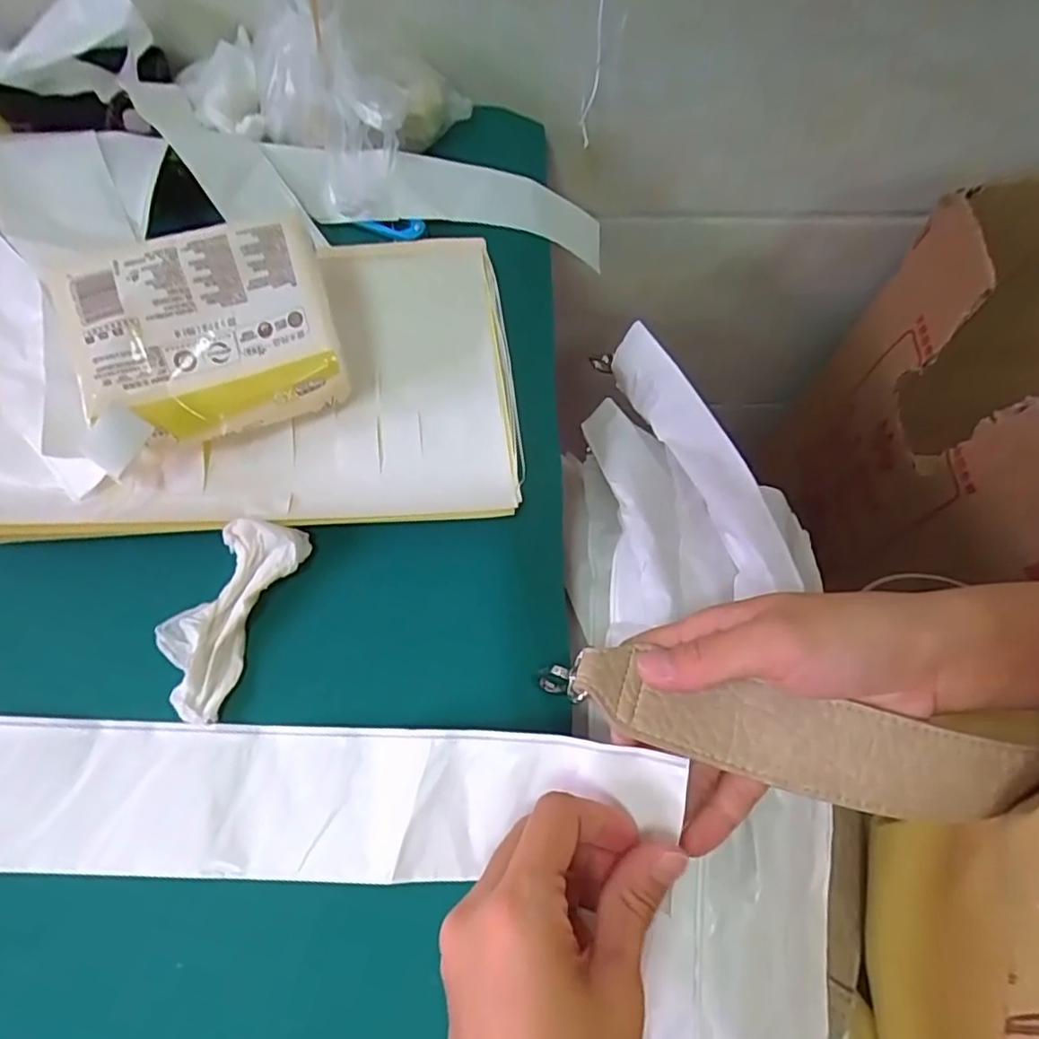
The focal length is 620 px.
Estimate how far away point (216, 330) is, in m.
0.288
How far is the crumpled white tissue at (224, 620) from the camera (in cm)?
29.3
